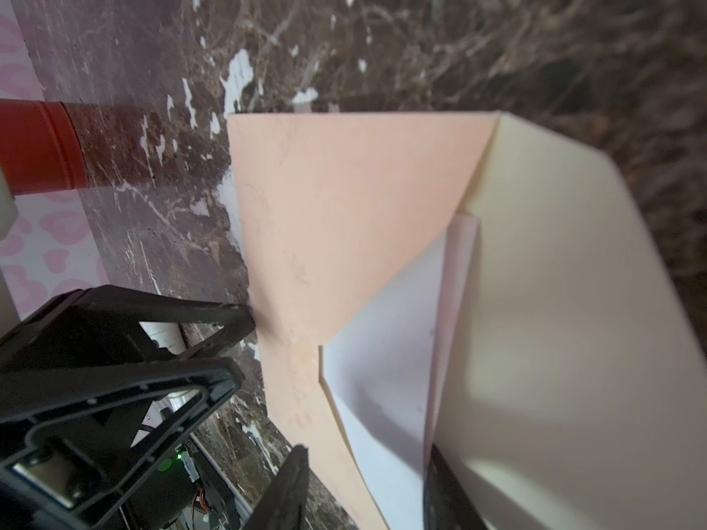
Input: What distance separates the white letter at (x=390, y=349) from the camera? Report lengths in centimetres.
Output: 9.0
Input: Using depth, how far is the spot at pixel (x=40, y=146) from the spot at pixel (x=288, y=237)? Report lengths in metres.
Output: 0.378
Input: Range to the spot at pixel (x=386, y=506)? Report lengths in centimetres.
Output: 11.6
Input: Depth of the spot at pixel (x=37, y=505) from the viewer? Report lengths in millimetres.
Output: 110
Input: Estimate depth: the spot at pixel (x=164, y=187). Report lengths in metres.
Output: 0.198
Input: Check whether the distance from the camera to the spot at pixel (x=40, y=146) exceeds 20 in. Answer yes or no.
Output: no
